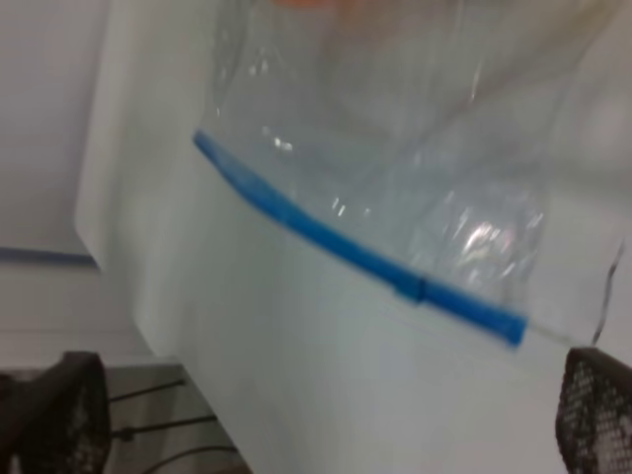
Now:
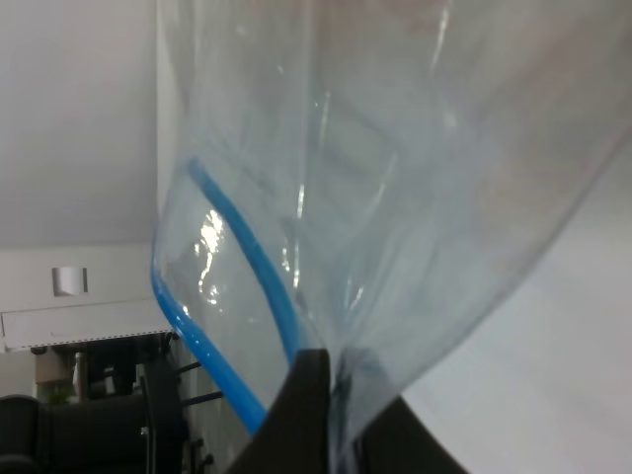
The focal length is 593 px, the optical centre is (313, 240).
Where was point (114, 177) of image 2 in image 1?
[30, 191]
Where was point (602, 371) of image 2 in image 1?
[515, 244]
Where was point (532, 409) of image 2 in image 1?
[468, 281]
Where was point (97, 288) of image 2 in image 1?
out of view
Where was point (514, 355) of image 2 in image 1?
[458, 251]
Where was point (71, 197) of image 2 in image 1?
out of view
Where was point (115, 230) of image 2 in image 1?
[18, 245]
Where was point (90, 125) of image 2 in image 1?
[17, 138]
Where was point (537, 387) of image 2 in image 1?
[472, 267]
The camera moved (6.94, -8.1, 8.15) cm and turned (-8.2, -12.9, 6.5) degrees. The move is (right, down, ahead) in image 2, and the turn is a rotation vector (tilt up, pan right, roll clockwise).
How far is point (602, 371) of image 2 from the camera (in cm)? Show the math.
Same point in image 1: (515, 244)
Lens distortion: small
With the camera's turn undone = (515, 244) rotated by (8.2, 12.9, -6.5) degrees = (677, 120)
Disparity in y = 120 - 371 = -251 px
Pixels from centre = 120 - 240 = -120 px
Depth = (focal length * move down - pixels from centre * move ahead) / disparity = (593 * (-8.1) - (-120) * 8.15) / (-251) = (-4803.3 - (-978)) / (-251) = -3825.3 / (-251) = 15.2 cm
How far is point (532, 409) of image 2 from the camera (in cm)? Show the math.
Same point in image 1: (468, 281)
Lens distortion: small
With the camera's turn undone = (468, 281) rotated by (8.2, 12.9, -6.5) degrees = (622, 168)
Disparity in y = 168 - 409 = -241 px
Pixels from centre = 168 - 240 = -72 px
Depth = (focal length * move down - pixels from centre * move ahead) / disparity = (593 * (-8.1) - (-72) * 8.15) / (-241) = (-4803.3 - (-586.8)) / (-241) = -4216.5 / (-241) = 17.5 cm
